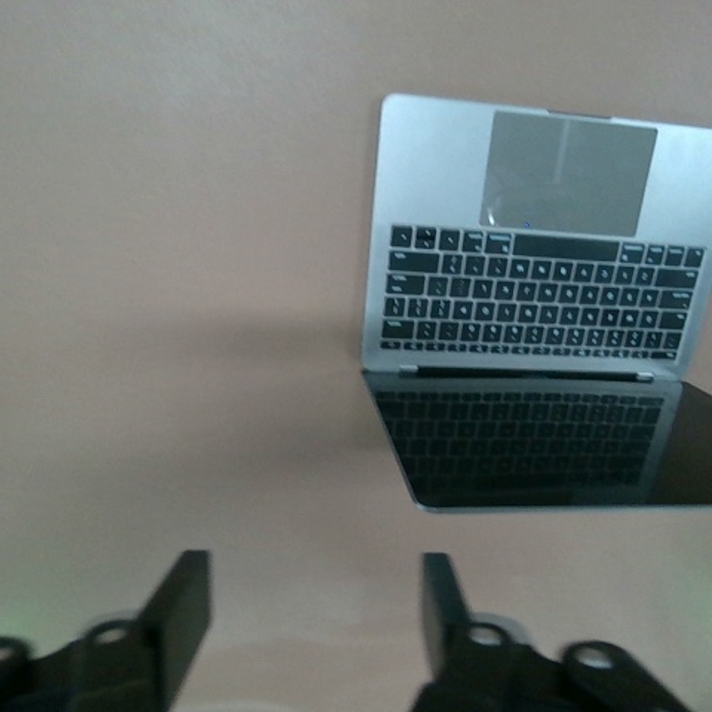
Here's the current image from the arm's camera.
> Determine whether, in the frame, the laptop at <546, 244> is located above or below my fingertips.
Above
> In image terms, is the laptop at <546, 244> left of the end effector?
No
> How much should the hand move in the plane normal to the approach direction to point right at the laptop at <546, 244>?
Right by 16.7cm, up by 13.1cm
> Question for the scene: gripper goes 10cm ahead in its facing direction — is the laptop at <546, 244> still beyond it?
Yes
